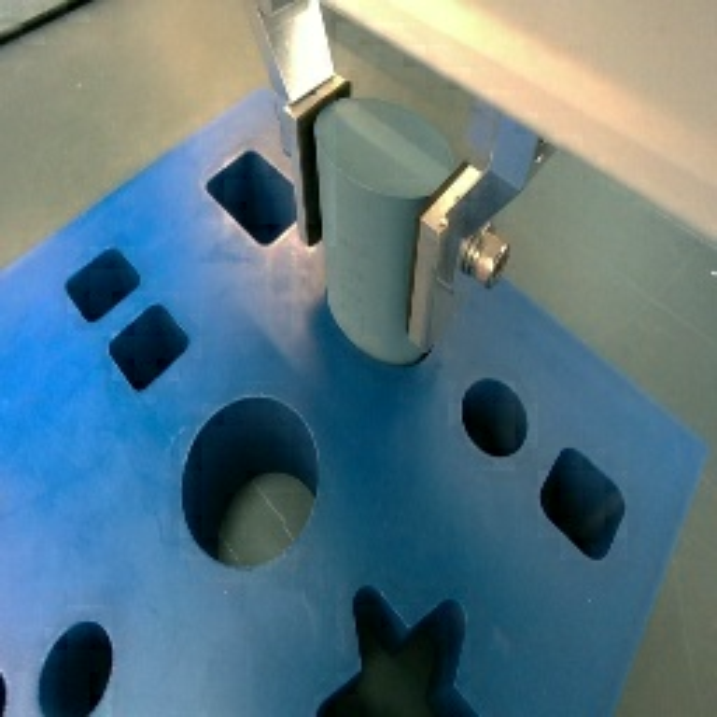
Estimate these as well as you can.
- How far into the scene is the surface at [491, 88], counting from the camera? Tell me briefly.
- The depth is 0.080 m.
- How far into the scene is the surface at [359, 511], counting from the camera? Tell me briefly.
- The depth is 0.137 m.
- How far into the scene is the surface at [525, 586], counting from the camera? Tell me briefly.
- The depth is 0.128 m.
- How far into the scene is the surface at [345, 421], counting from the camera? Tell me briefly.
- The depth is 0.150 m.
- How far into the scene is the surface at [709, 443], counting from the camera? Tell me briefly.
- The depth is 0.203 m.
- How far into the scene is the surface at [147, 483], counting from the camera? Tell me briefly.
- The depth is 0.139 m.
